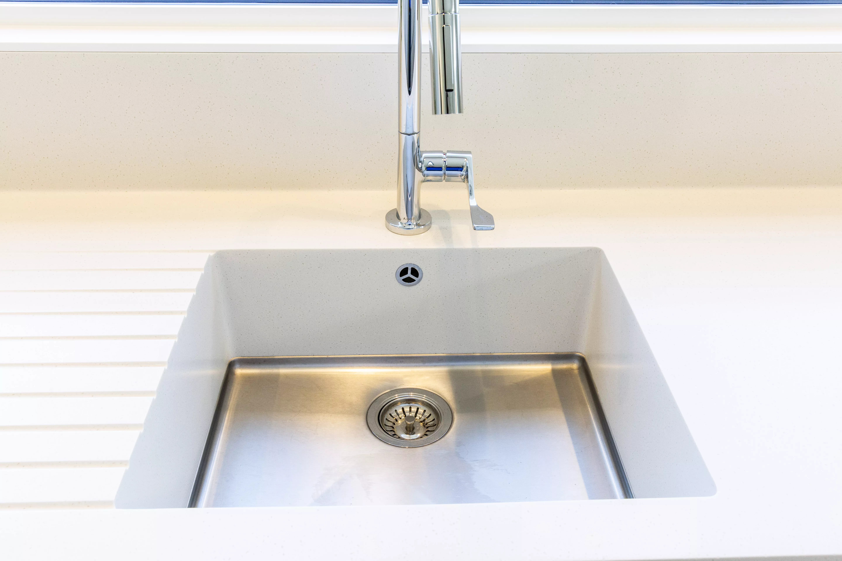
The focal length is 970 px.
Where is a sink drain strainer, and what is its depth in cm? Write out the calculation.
Pixel: (409, 417)
Endpoints: (366, 417), (452, 417)
Size in the image = 452 - 366 = 86 px
Actual size ~ 10.6 cm
Distance from the camera = focal length * actual size / size in the image = 970 * 10.6 / 86 = 119.6 cm
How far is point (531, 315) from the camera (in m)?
1.24
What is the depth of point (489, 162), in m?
1.29
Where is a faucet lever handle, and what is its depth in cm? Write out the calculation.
Pixel: (466, 175)
Endpoints: (451, 151), (487, 229)
Size in the image = sqrt((487 - 451)**2 + (229 - 151)**2) = 86 px
Actual size ~ 10.2 cm
Distance from the camera = focal length * actual size / size in the image = 970 * 10.2 / 86 = 115.0 cm
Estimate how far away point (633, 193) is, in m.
1.31
